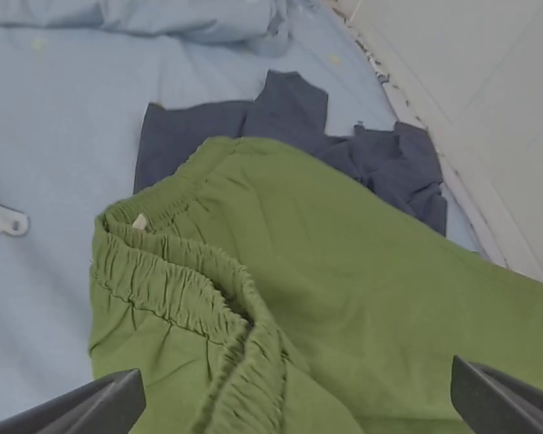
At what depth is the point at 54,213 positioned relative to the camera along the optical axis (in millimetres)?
237

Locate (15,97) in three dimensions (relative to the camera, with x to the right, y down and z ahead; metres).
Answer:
(-0.275, -0.125, 0.292)

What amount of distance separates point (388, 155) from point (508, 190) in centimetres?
18.1

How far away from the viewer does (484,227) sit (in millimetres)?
411

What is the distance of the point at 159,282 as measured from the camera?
0.174 metres

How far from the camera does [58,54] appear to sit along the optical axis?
355mm

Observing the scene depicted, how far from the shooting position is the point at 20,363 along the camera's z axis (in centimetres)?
16.9

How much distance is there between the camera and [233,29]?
46.1cm

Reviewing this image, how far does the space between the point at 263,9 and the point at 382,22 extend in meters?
0.389

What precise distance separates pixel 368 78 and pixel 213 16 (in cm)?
30.6

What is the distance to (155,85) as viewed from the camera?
1.227 ft

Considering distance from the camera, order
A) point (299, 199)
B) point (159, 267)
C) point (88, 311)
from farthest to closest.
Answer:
point (299, 199) → point (88, 311) → point (159, 267)

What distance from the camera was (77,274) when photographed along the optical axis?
21.6 centimetres

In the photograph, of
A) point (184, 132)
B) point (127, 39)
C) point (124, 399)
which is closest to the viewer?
point (124, 399)

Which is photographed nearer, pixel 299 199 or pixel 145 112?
pixel 299 199

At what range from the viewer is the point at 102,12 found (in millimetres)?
402

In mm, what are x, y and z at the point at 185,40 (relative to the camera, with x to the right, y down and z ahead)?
(-134, -270, 465)

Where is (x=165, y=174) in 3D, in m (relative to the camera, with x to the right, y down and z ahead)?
(-0.091, -0.036, 0.279)

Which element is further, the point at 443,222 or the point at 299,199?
the point at 443,222

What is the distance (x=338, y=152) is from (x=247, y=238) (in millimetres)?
151

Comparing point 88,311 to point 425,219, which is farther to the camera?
point 425,219

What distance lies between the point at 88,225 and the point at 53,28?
1.182ft

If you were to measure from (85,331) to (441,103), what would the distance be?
60.0cm
